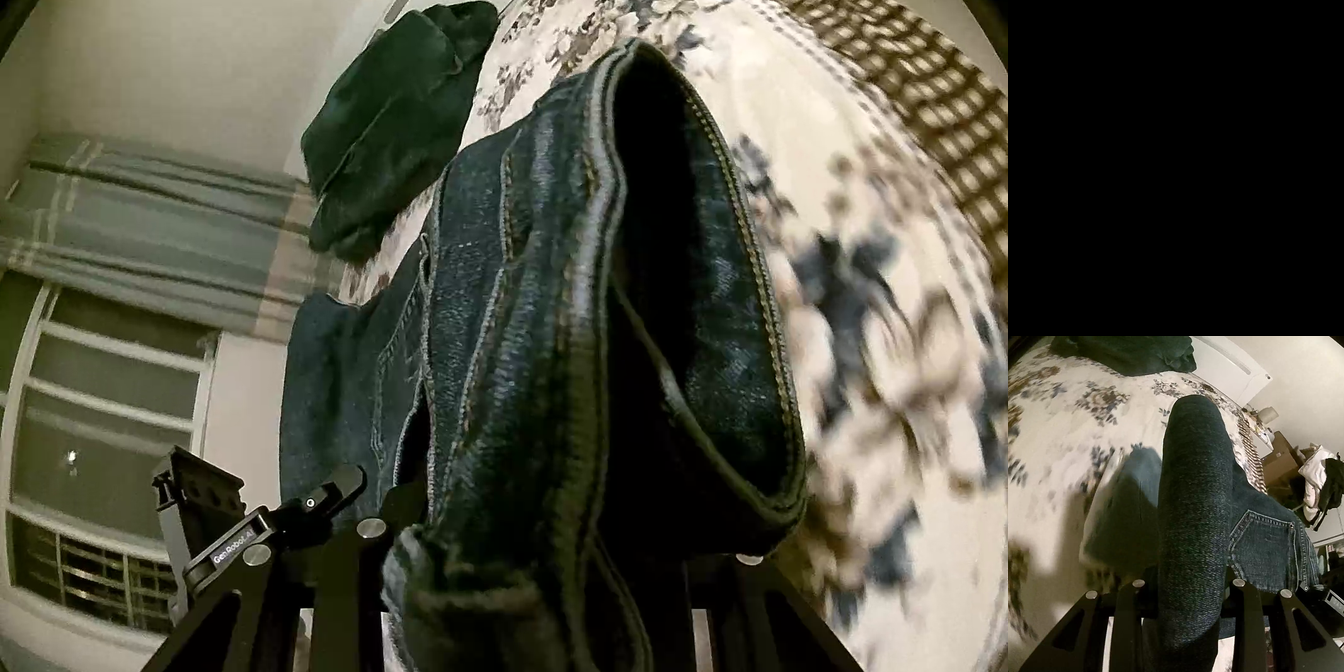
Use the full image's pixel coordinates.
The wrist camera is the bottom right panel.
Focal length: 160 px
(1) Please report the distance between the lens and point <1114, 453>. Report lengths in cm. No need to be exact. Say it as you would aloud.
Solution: thirty-five centimetres
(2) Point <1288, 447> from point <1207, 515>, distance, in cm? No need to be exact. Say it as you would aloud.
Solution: two hundred fifteen centimetres
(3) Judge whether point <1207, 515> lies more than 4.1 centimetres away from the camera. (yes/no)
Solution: yes
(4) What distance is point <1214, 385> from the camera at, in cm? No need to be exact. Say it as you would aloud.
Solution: one hundred two centimetres
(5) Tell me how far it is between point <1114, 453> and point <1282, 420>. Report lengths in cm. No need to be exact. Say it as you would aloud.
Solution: one hundred eighty-two centimetres
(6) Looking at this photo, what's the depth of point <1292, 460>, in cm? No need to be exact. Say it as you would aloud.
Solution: one hundred thirty centimetres
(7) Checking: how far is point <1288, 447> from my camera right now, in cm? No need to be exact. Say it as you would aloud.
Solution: one hundred fifty-three centimetres
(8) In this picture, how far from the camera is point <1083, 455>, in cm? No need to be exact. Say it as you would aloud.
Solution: thirty-one centimetres
